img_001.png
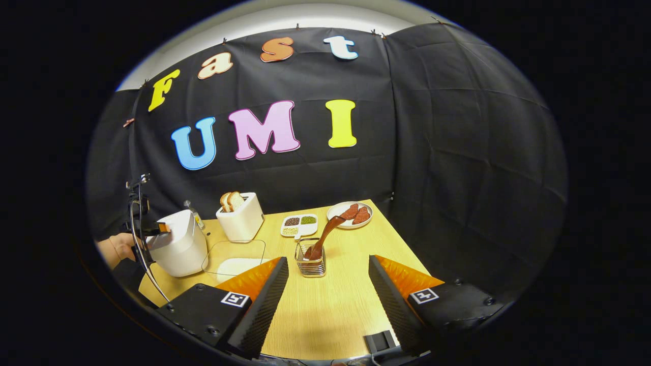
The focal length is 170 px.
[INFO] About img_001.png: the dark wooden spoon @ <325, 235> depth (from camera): 0.408 m
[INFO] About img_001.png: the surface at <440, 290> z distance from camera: 0.057 m
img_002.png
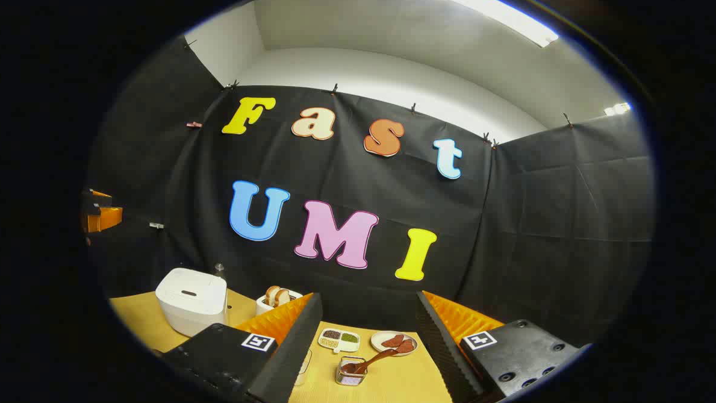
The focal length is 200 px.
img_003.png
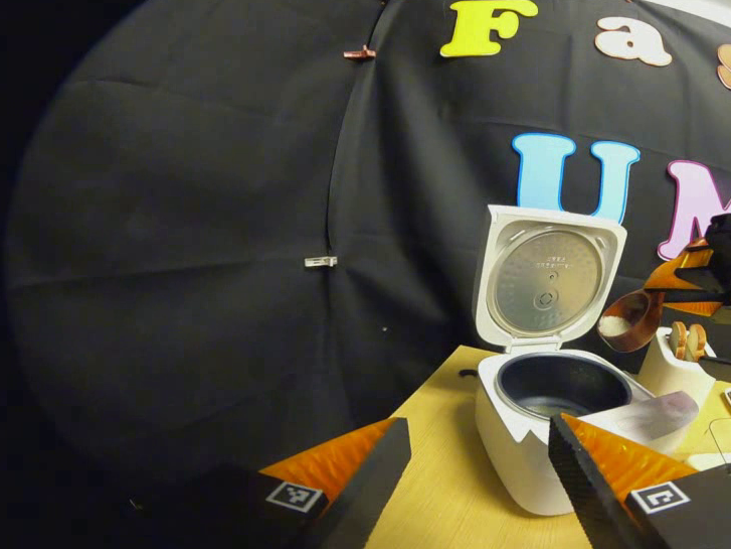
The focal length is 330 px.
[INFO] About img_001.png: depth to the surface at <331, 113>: 0.799 m
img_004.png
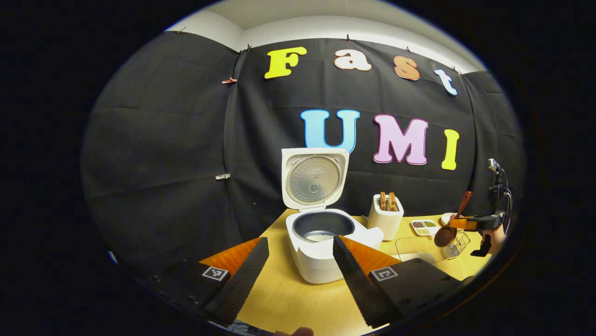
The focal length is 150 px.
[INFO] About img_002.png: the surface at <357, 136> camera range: 1.068 m
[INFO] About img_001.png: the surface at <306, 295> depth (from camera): 0.331 m
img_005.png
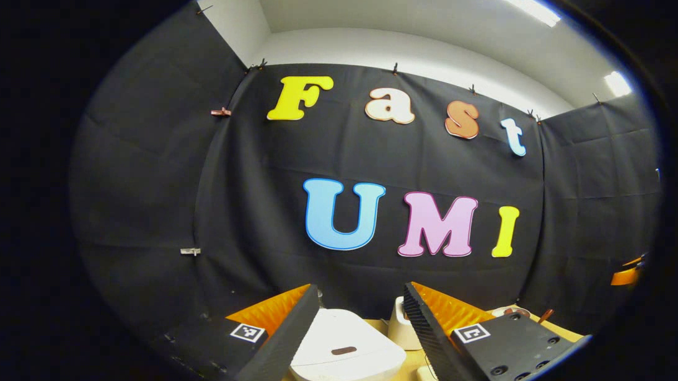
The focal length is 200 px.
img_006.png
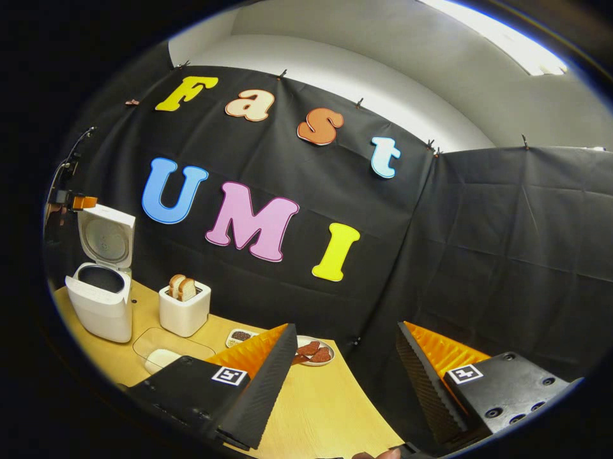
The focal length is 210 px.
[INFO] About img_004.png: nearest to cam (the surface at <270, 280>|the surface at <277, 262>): the surface at <270, 280>
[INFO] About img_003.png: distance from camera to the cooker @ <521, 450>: 0.264 m
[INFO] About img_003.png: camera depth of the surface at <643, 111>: 0.493 m
